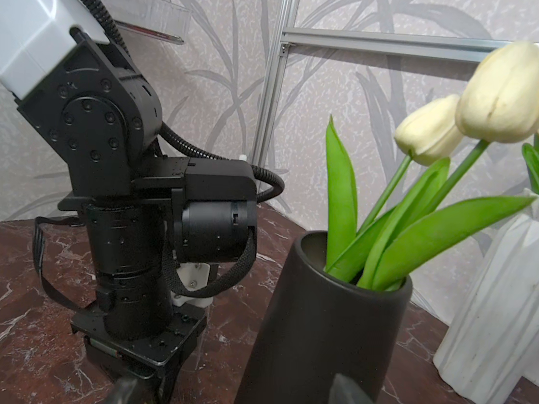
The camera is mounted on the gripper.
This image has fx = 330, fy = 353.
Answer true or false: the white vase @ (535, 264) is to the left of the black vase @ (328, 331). false
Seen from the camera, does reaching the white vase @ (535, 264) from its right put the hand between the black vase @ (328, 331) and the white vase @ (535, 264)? no
